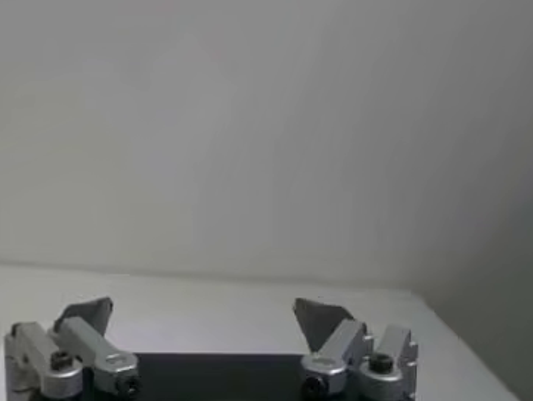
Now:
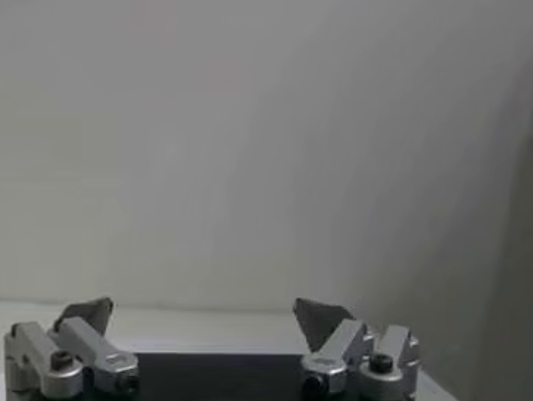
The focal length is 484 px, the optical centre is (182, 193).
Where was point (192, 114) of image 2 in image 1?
[219, 75]
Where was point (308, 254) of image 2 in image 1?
[349, 226]
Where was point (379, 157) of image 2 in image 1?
[433, 117]
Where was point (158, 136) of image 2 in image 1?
[184, 99]
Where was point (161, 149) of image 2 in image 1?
[187, 114]
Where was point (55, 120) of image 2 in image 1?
[78, 85]
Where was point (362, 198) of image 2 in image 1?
[413, 164]
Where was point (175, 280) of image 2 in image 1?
[204, 251]
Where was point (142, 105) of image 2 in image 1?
[166, 67]
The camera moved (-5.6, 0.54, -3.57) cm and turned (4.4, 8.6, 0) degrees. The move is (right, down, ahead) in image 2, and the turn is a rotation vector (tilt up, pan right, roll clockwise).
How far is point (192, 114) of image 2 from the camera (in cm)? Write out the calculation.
Same point in image 1: (219, 75)
Lens distortion: small
Corrected for the turn = (219, 75) rotated by (-4.4, -8.6, 0) degrees = (146, 114)
Parallax in x = 146 − 192 = -46 px
Pixels from centre = 146 − 182 = -36 px
Depth = (focal length × move right − pixels from centre × move ahead) ÷ parallax = (484 × (-5.6) − (-36) × (-3.57)) ÷ (-46) = (-2710.4 − 128.52) ÷ (-46) = -2838.92 ÷ (-46) = 61.7 cm
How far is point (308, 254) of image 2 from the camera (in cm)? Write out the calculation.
Same point in image 1: (349, 226)
Lens distortion: small
Corrected for the turn = (349, 226) rotated by (-4.4, -8.6, 0) degrees = (272, 262)
Parallax in x = 272 − 308 = -36 px
Pixels from centre = 272 − 182 = 90 px
Depth = (focal length × move right − pixels from centre × move ahead) ÷ parallax = (484 × (-5.6) − 90 × (-3.57)) ÷ (-36) = (-2710.4 − (-321.3)) ÷ (-36) = -2389.1 ÷ (-36) = 66.4 cm
